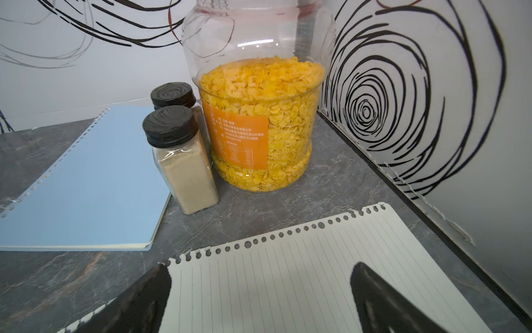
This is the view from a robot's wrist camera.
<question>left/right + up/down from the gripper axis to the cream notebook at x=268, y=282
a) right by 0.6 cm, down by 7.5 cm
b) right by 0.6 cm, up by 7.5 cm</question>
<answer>a</answer>
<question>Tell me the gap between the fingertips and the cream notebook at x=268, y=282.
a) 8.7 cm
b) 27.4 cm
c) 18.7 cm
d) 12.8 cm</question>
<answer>a</answer>
